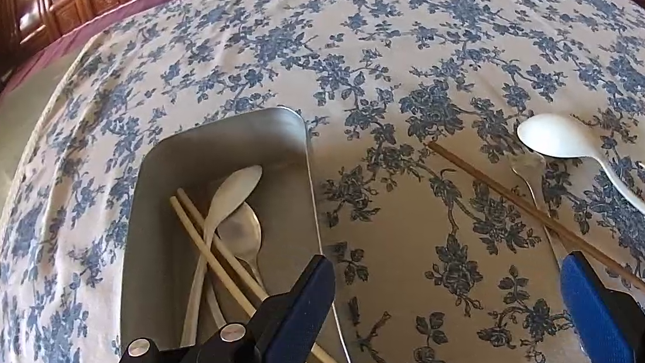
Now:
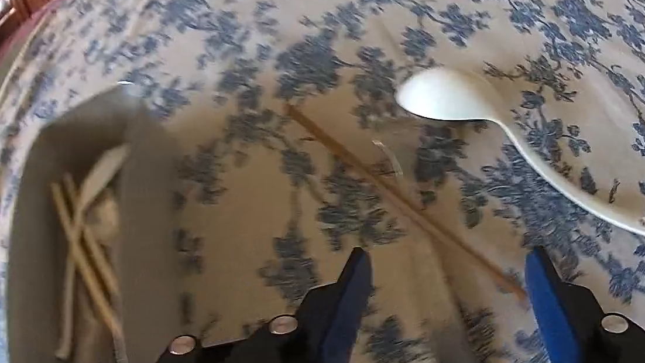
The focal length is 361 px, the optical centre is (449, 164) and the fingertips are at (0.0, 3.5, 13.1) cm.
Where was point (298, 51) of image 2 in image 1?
[418, 97]
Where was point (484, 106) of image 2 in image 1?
[588, 147]
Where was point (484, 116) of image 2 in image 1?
[588, 154]
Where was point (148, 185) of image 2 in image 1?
[319, 201]
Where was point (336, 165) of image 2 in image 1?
[478, 190]
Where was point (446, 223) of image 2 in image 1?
[573, 231]
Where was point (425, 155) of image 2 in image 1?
[544, 183]
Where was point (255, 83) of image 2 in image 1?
[385, 122]
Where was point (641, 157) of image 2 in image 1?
out of view
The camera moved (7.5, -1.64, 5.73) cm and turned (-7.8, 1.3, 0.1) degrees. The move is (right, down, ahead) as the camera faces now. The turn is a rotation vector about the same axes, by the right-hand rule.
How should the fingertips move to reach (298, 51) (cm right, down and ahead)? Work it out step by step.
In image 1: (418, 97)
Lens distortion: too large to triangulate
Depth ≈ 23.4 cm
Right of the camera ≈ -10.8 cm
Down from the camera ≈ -8.2 cm
From the fingertips = (right, down, depth) − fingertips = (-10.8, -8.2, 23.4) − (0.0, 3.5, 13.1) = (-10.8, -11.7, 10.3) cm
Is that point where the fingertips would close? no
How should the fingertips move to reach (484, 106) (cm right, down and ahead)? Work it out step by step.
In image 1: (588, 147)
Lens distortion: too large to triangulate
Depth ≈ 18.7 cm
Right of the camera = (x − centre x) × depth / focal length = (484 − 449) × 18.7 / 361 = 1.8 cm
Down from the camera = (y − centre y) × depth / focal length = (106 − 164) × 18.7 / 361 = -3.0 cm
From the fingertips = (right, down, depth) − fingertips = (1.8, -3.0, 18.7) − (0.0, 3.5, 13.1) = (1.8, -6.5, 5.6) cm
Is that point where the fingertips would close? no
